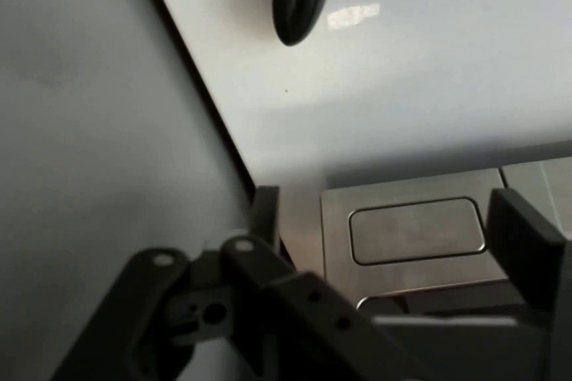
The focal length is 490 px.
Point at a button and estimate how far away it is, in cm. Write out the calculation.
Position in the image: (417, 230)
Opposite edges: (413, 203), (419, 259)
Size in pixels = √((419 - 413)² + (259 - 203)²) = 56 px
Actual size ≈ 3.0 cm
Distance from the camera = focal length × actual size / size in pixels = 490 × 3.0 / 56 = 26.2 cm
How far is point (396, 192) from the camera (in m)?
0.265
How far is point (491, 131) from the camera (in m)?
0.274
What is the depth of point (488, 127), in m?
0.271
